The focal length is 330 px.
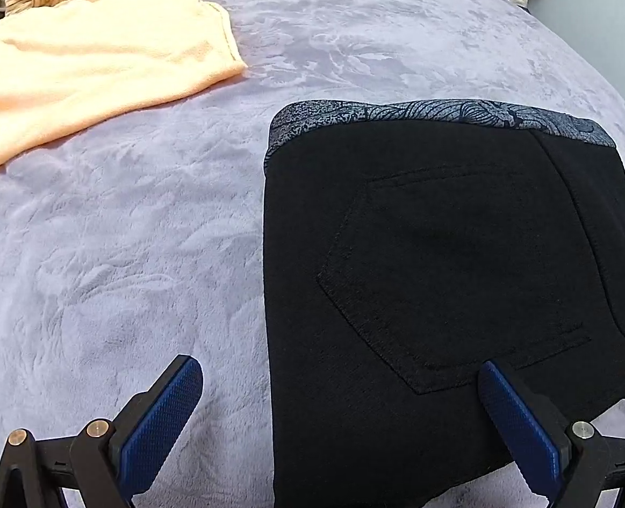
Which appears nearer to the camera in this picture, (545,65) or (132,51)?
(132,51)

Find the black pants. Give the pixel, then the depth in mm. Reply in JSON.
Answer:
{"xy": [449, 293], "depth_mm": 126}

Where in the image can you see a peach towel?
[62, 73]

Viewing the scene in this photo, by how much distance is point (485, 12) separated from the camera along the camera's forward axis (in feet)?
1.614

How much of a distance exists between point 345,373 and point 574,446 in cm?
7.9

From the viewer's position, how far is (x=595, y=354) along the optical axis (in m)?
0.112

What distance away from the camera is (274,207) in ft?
0.494

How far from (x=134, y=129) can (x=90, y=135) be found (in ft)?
0.160

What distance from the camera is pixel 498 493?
115mm

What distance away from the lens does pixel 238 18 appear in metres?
0.336

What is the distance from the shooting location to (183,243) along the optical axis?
18.8 centimetres

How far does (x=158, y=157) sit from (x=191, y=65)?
0.404ft

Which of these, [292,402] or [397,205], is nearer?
[292,402]

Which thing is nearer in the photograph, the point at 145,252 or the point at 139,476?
the point at 139,476

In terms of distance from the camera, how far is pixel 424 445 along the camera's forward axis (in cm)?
9.8

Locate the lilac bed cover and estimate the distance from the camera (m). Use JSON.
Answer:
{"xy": [110, 283], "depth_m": 0.171}

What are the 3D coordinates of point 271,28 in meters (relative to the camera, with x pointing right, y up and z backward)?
(-0.053, 0.264, -0.325)

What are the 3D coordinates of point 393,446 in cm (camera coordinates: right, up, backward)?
(2.7, -6.6, -9.9)

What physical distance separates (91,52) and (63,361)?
0.383 meters

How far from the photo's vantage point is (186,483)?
0.118 meters
